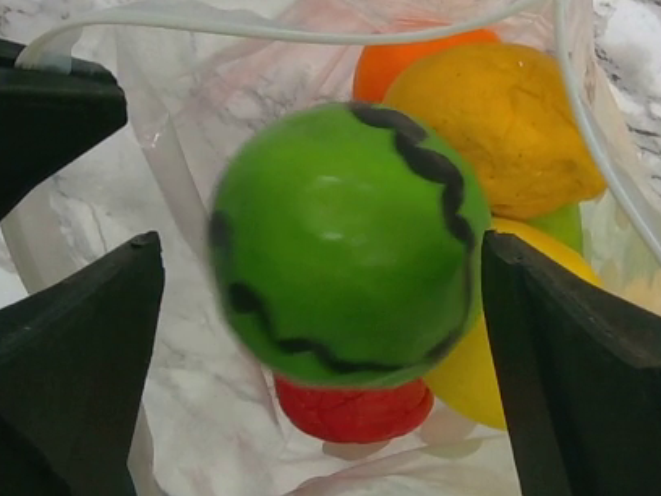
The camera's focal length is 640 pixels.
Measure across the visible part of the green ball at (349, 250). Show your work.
Actual size ≈ 7.5 cm
Edges: (349, 104), (349, 386)
Apparent size = 386 - 104 = 282 px
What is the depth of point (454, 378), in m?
0.21
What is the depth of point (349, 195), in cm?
15.4
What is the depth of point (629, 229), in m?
0.32
